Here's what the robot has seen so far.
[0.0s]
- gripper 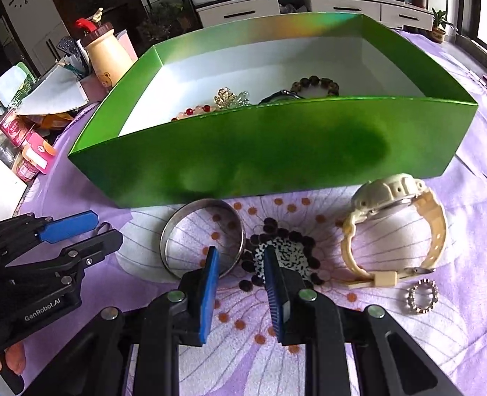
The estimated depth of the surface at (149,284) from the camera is fourteen centimetres.
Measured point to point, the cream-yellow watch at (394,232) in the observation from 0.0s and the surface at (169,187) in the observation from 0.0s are fifteen centimetres apart.
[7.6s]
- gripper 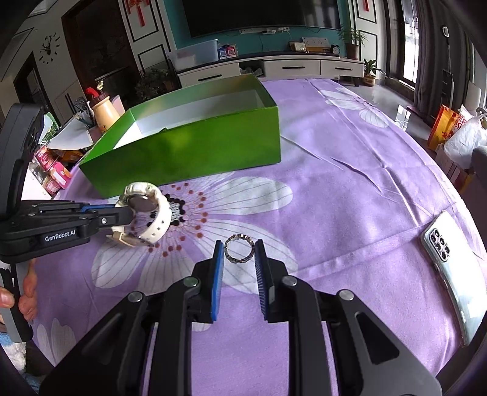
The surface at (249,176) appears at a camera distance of twenty-two centimetres.
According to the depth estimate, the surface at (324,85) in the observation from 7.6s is forty-two centimetres from the camera.
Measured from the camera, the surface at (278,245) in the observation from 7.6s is fifteen centimetres away.
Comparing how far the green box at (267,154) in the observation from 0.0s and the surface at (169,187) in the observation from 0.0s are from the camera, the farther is the surface at (169,187) in the observation from 0.0s.
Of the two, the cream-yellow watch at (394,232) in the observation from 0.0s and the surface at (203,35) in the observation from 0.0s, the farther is the surface at (203,35) in the observation from 0.0s.
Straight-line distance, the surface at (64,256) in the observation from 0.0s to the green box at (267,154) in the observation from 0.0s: fourteen centimetres.
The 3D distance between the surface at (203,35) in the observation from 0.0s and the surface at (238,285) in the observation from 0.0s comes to twenty-seven centimetres.
